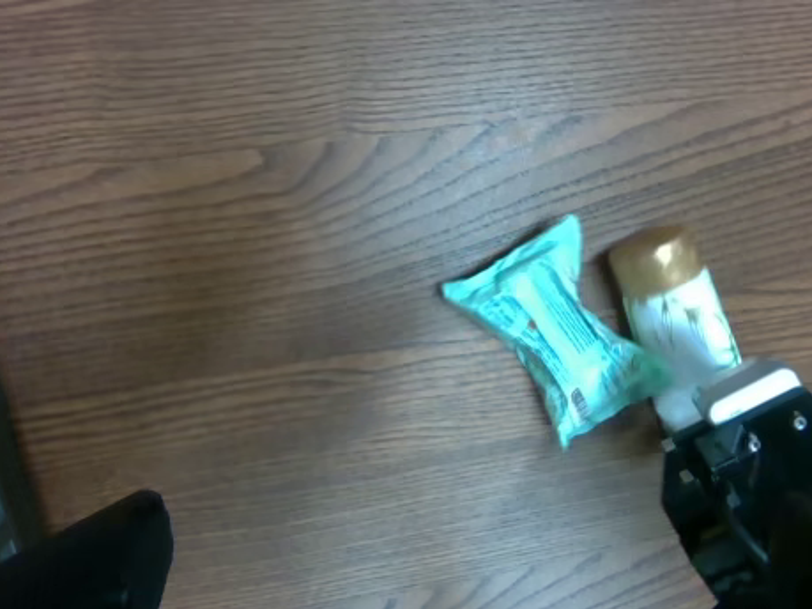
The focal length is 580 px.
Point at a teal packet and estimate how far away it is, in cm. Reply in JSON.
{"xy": [591, 369], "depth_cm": 33.1}
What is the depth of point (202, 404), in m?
0.335
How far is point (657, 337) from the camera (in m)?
0.335
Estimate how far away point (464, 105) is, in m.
0.331
